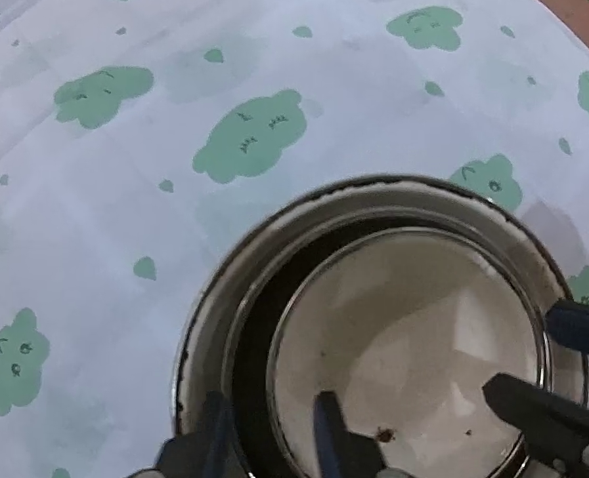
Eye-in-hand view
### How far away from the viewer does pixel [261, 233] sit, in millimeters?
137 mm

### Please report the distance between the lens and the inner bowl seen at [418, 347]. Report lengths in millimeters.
165 mm

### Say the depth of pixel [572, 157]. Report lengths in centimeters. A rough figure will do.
23 cm

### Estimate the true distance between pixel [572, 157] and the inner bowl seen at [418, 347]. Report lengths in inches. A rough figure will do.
8 in

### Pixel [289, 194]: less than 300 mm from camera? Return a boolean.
true

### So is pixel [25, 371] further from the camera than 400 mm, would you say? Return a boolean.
false

